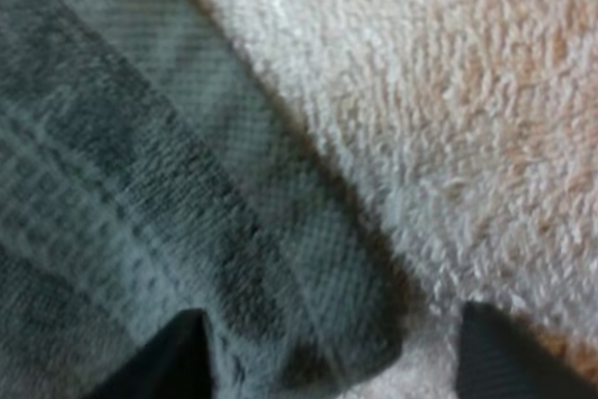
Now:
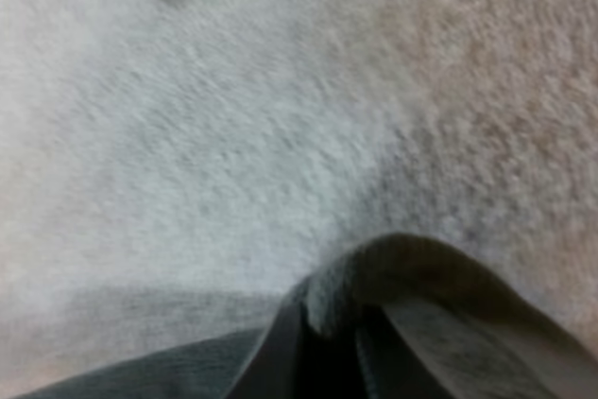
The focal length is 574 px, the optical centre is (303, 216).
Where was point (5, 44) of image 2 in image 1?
out of view
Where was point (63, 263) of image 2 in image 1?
out of view
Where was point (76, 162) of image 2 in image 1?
out of view
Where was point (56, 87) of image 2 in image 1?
out of view
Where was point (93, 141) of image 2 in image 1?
out of view
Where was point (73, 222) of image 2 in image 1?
out of view
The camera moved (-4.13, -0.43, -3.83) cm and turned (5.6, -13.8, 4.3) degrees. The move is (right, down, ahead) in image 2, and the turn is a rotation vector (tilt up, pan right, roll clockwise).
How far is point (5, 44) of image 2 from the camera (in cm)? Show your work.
In image 1: out of view, so can't triangulate
Estimated depth ≈ 30.6 cm
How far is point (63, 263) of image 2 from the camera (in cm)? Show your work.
In image 1: out of view, so can't triangulate
Estimated depth ≈ 33.4 cm
